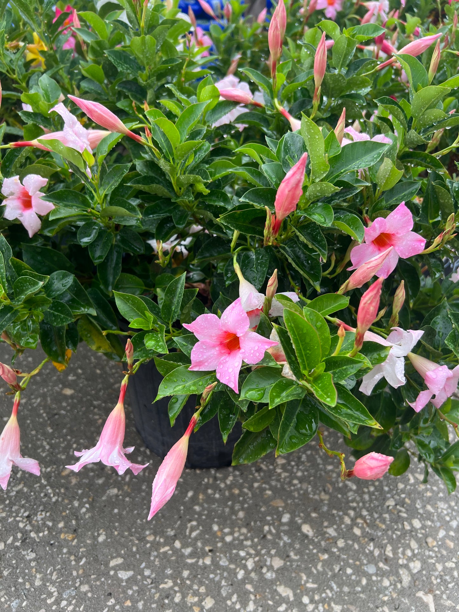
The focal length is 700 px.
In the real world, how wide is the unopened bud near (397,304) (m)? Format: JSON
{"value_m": 0.009}
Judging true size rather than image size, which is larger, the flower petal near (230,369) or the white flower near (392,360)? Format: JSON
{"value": "white flower"}
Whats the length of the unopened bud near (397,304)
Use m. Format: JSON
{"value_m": 0.040}
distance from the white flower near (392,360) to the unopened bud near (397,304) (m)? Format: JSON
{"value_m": 0.051}
